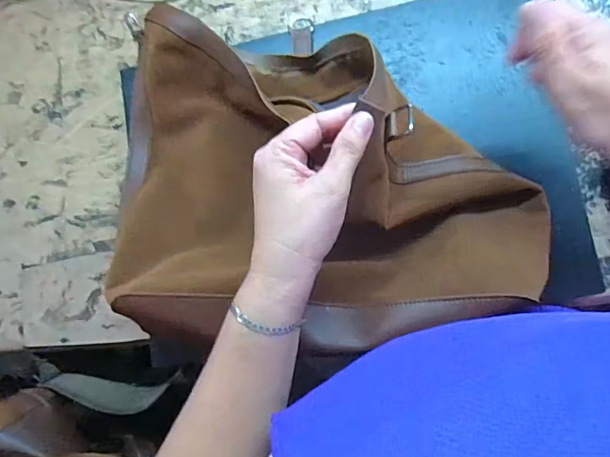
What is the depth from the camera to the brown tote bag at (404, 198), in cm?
35.8
